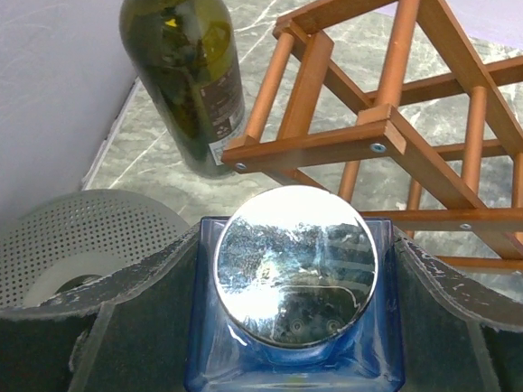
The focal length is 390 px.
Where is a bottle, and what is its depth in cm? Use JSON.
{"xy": [175, 27], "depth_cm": 24.0}
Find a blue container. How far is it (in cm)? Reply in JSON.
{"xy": [345, 368], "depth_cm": 10.7}
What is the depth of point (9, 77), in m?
0.31
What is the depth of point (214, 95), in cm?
29.0
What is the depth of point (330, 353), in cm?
10.8
